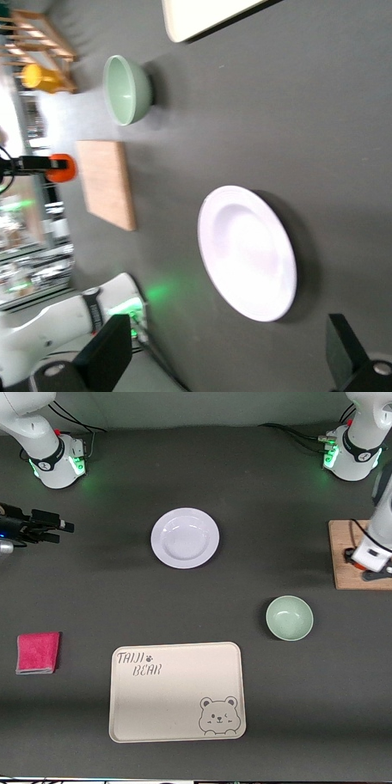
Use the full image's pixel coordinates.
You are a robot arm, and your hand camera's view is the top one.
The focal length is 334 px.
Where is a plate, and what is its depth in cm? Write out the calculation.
Pixel: (247, 253)
Edge pixels: (215, 190), (279, 318)
Span in the image = √((279 − 215)² + (318 − 190)²) = 143 px
Real span ≈ 21.8 cm
Distance from the camera = focal length × real span ÷ span in the image = 334 × 21.8 ÷ 143 = 50.9 cm
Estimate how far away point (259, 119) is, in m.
0.47
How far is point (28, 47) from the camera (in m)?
1.06
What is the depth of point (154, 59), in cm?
63.8
